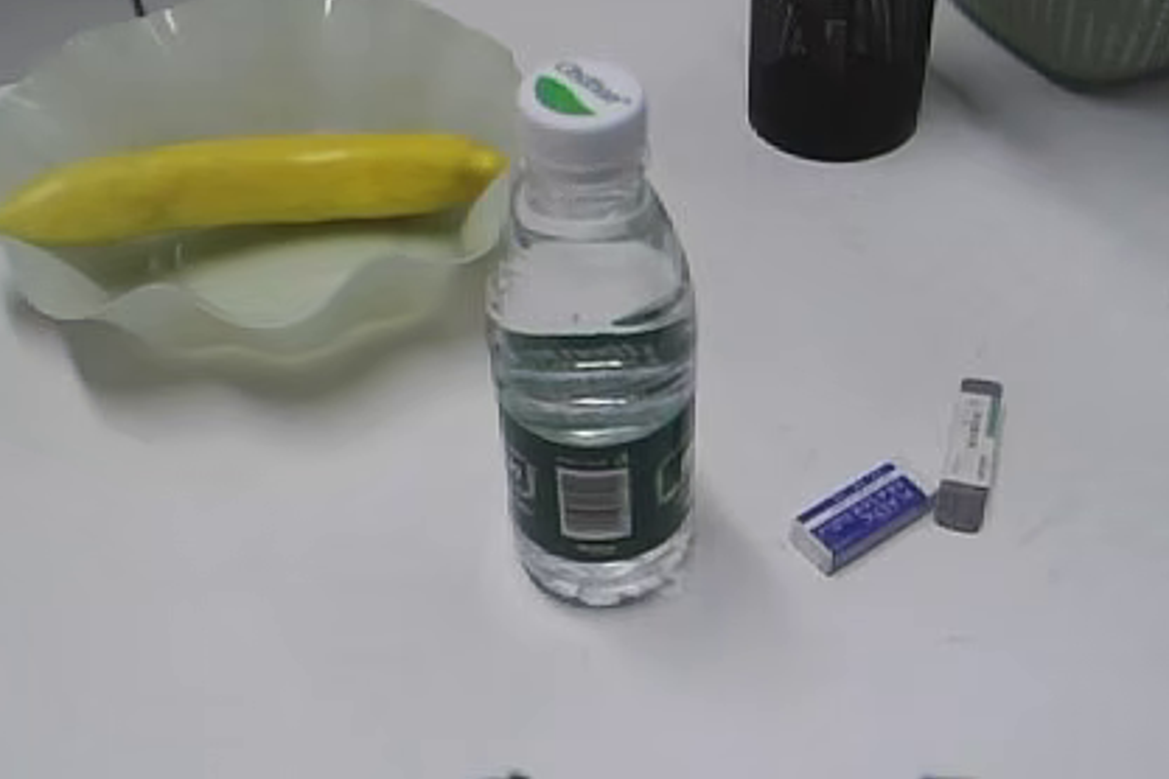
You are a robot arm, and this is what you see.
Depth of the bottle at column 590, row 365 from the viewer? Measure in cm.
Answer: 36.4 cm.
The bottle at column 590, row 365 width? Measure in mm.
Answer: 56 mm.
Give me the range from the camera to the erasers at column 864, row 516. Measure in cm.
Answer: 45.4 cm.
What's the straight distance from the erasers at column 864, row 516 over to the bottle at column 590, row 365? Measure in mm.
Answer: 129 mm.
